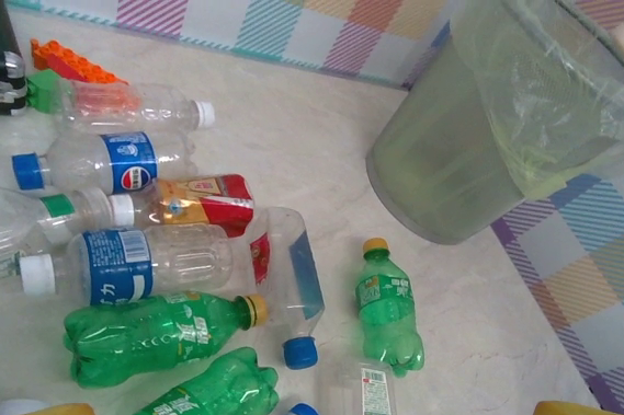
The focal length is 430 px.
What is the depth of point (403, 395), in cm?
46.6
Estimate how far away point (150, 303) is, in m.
0.332
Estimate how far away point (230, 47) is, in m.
0.677
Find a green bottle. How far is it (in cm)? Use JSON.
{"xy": [116, 342], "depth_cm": 30.3}
